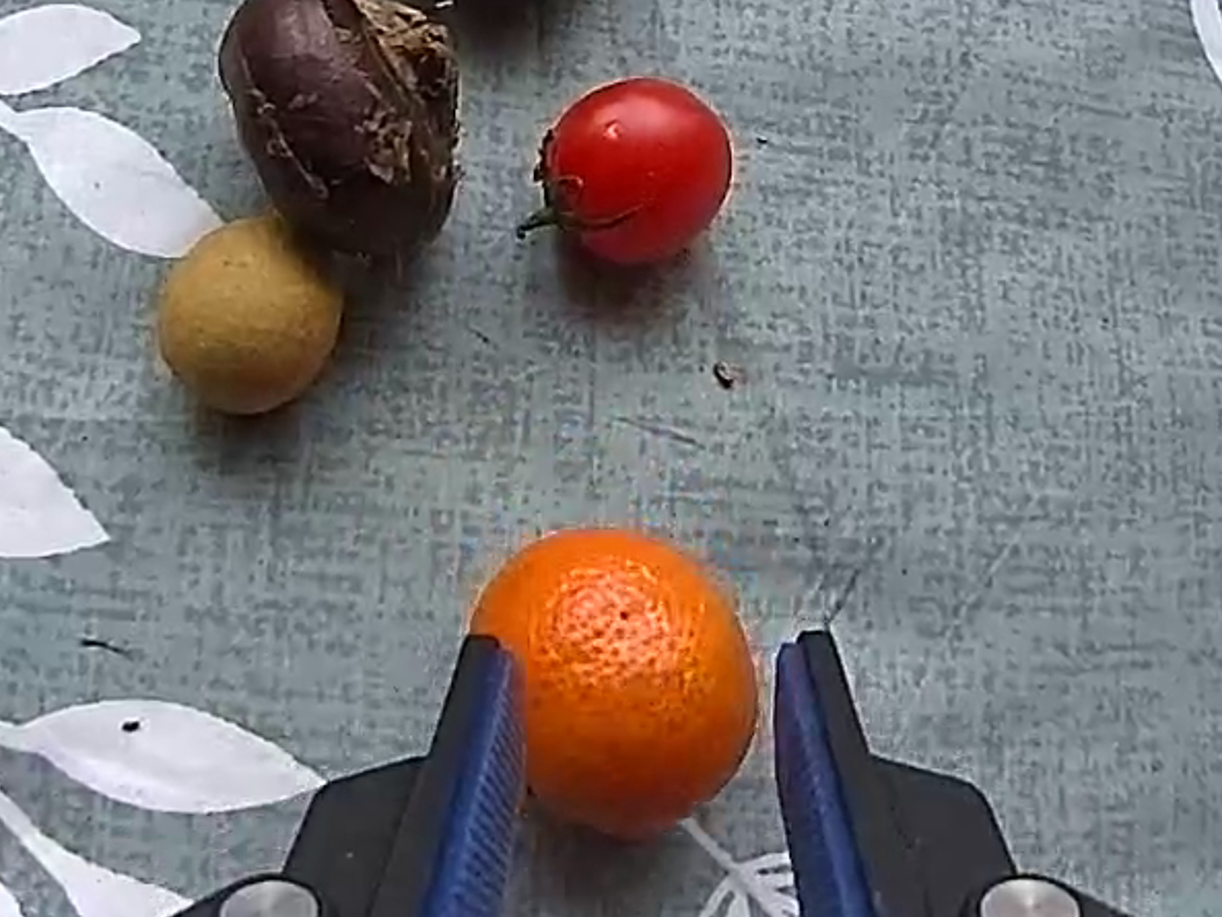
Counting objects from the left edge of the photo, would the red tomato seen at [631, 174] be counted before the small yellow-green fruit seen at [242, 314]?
no
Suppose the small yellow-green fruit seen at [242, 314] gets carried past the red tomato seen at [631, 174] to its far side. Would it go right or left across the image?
right
